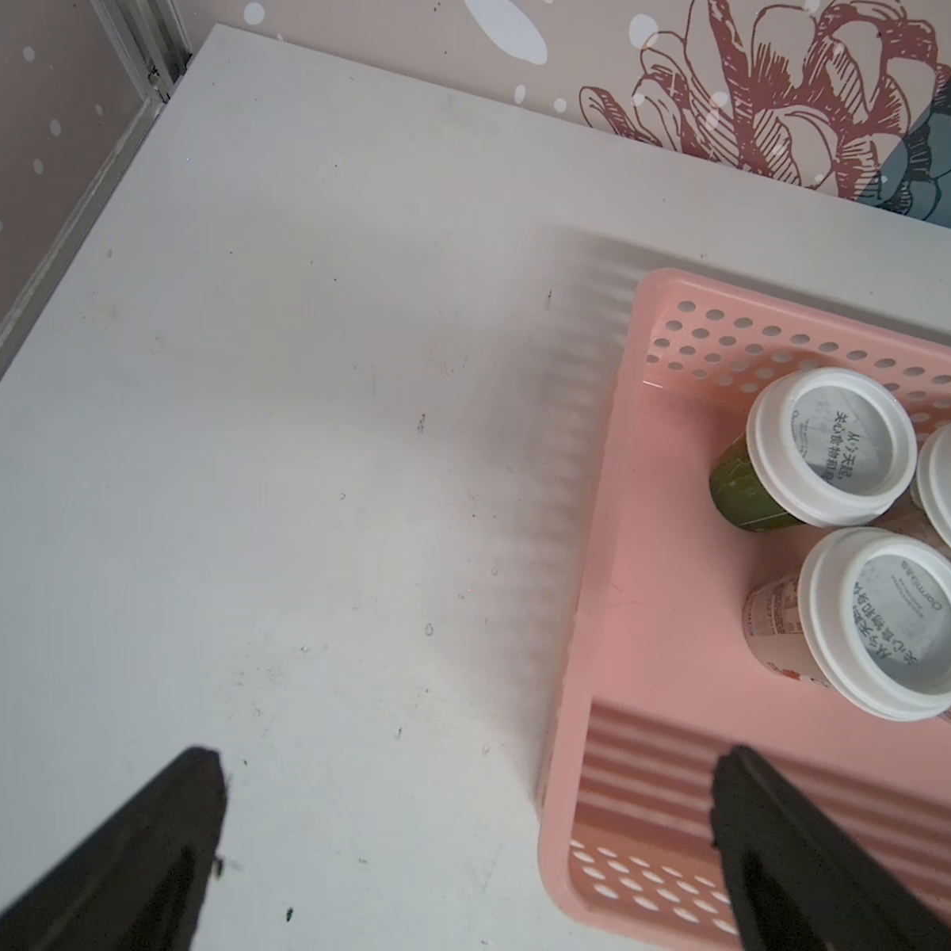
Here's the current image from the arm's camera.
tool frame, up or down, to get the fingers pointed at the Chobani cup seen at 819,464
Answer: Down
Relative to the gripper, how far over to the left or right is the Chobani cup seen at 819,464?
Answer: Right: 6.3 inches
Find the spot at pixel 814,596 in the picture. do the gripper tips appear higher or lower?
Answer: Lower
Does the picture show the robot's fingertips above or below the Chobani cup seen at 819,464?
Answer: Below
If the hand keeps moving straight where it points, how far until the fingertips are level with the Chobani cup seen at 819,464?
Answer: 6.1 inches
